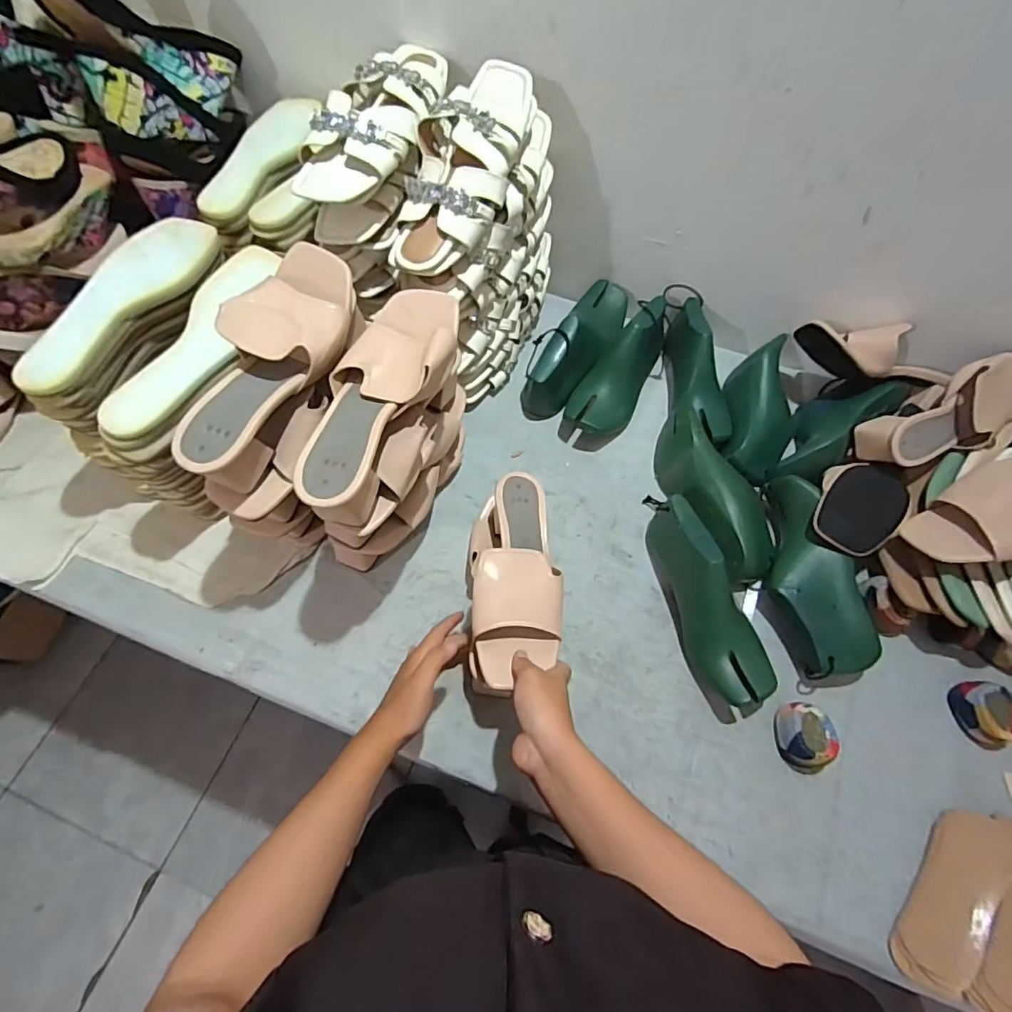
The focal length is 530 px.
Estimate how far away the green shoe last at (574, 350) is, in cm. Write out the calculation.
Endpoints: (620, 286), (523, 414)
Physical size: about 22.7 cm
Apparent size = sqrt((620 - 523)^2 + (414 - 286)^2) = 161 px
Distance = focal length * physical size / apparent size = 530 * 22.7 / 161 = 74.7 cm
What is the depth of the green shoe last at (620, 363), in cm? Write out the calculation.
Endpoints: (666, 302), (571, 427)
Physical size: about 21.7 cm
Apparent size = sqrt((666 - 571)^2 + (427 - 302)^2) = 157 px
Distance = focal length * physical size / apparent size = 530 * 21.7 / 157 = 73.3 cm
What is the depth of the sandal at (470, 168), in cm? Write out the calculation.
Endpoints: (498, 59), (425, 277)
Physical size: about 24.0 cm
Apparent size = sqrt((498 - 425)^2 + (277 - 59)^2) = 230 px
Distance = focal length * physical size / apparent size = 530 * 24.0 / 230 = 55.3 cm
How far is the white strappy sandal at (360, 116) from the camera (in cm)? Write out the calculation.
Endpoints: (421, 47), (316, 203)
Physical size: about 20.5 cm
Apparent size = sqrt((421 - 316)^2 + (203 - 47)^2) = 188 px
Distance = focal length * physical size / apparent size = 530 * 20.5 / 188 = 57.8 cm
